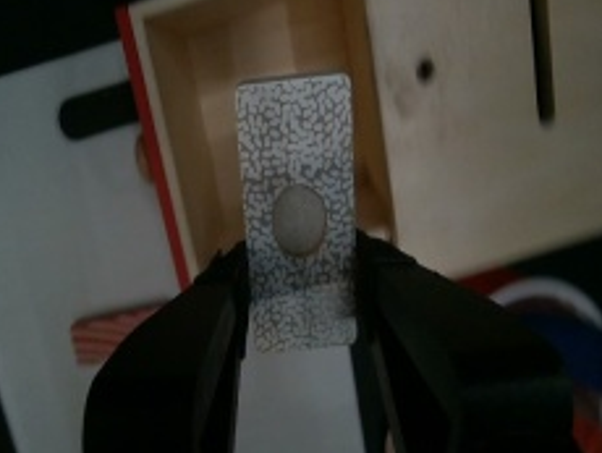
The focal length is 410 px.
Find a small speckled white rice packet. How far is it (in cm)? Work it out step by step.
Position in the image: (294, 216)
Edges: (247, 214), (354, 209)
Size in pixels = sqrt((354 - 247)**2 + (214 - 209)**2) = 107 px
True size ~ 3.4 cm
Depth = focal length * true size / size in pixels = 410 * 3.4 / 107 = 13.0 cm
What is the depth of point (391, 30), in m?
0.182
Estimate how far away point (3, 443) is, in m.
0.315
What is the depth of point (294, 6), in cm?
27.4
